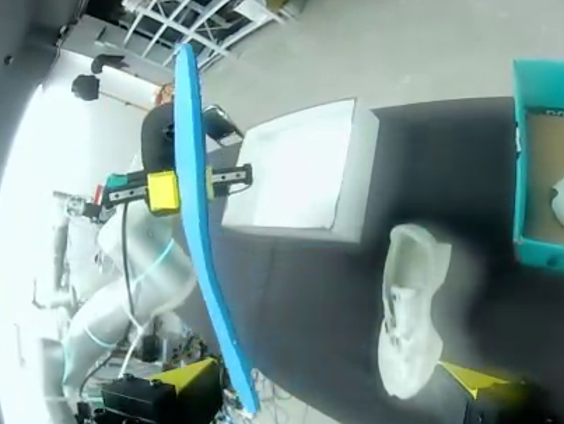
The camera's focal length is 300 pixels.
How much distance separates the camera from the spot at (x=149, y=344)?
218.1 centimeters
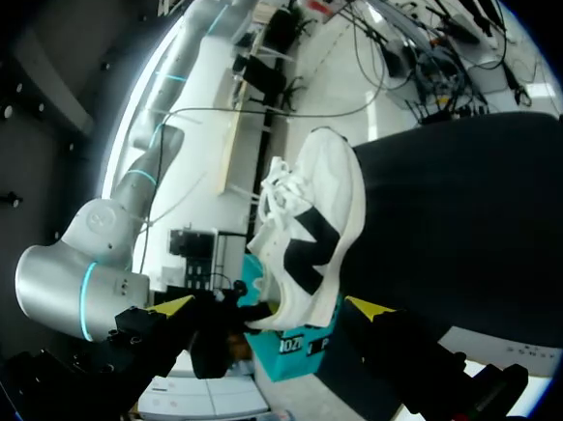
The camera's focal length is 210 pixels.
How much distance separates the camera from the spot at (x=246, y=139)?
349.1 centimeters
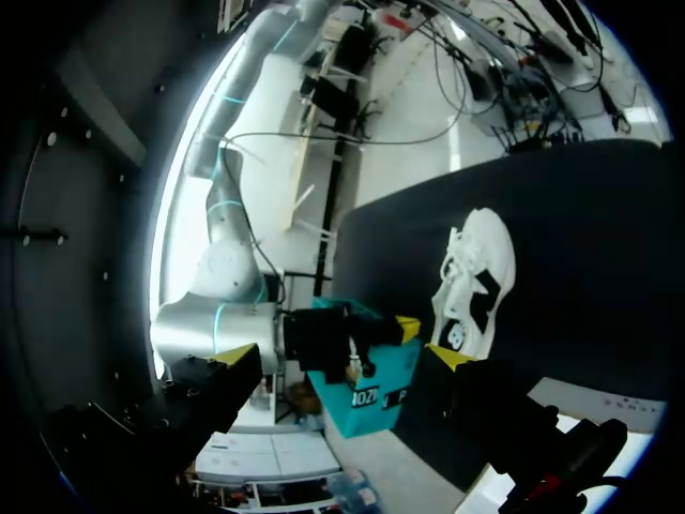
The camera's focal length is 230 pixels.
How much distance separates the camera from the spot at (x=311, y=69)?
312.6 centimeters
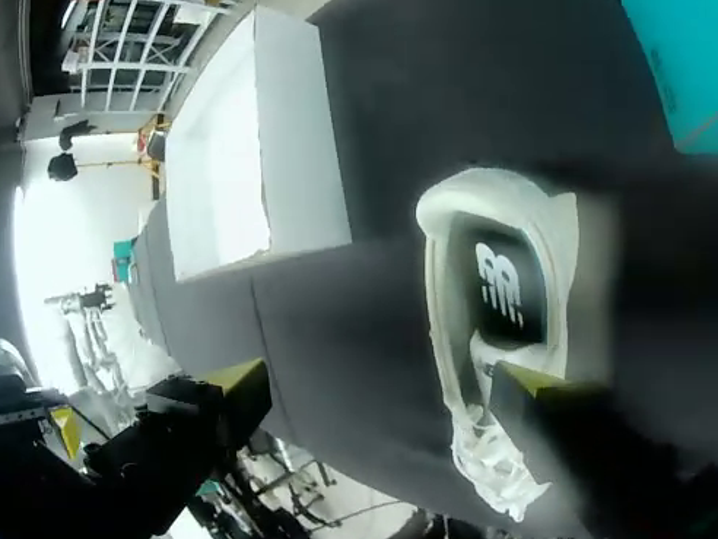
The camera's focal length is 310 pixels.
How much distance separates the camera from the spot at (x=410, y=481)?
33.8 centimeters
